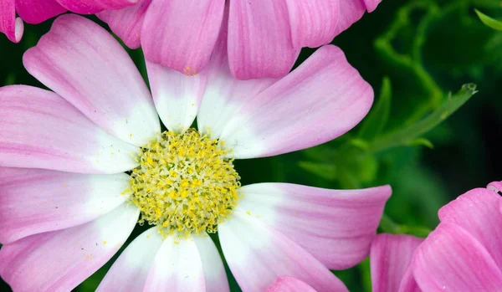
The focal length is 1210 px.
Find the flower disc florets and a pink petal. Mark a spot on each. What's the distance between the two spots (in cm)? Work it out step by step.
Flower disc florets: pixel (184, 183), depth ≈ 16.7 cm
Pink petal: pixel (320, 218), depth ≈ 16.7 cm
Offset across the image ≈ 1.9 cm
Depth offset = 16.7 - 16.7 = 0.0 cm
Total distance = sqrt(offset across the image^2 + depth offset^2) = sqrt(1.9^2 + 0.0^2) = 1.9 cm
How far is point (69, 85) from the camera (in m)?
0.161
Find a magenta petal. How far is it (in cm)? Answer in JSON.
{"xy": [301, 109], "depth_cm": 16.4}
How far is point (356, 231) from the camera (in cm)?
16.7
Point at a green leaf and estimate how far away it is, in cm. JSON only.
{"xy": [425, 122], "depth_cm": 16.9}
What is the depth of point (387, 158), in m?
0.203
